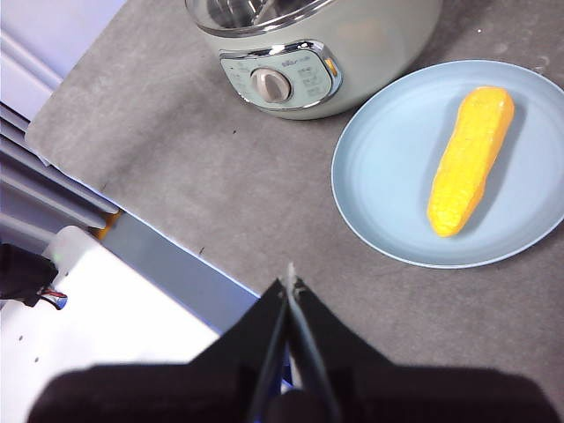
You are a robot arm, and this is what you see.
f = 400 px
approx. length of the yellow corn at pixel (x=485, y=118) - 0.13 m
